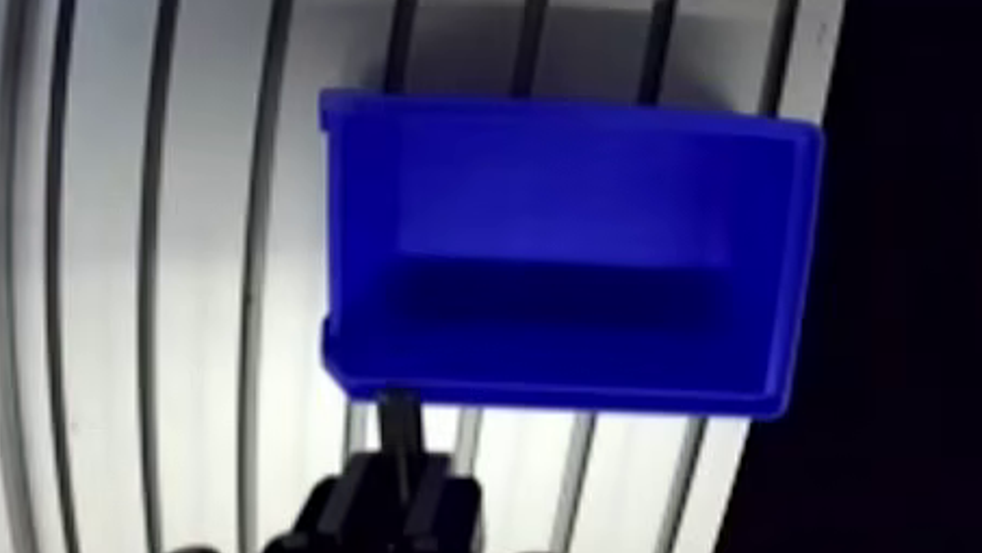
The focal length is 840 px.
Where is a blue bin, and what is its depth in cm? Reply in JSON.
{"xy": [571, 239], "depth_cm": 33.1}
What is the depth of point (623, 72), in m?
0.309
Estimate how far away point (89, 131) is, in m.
0.300
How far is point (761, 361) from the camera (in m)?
0.293
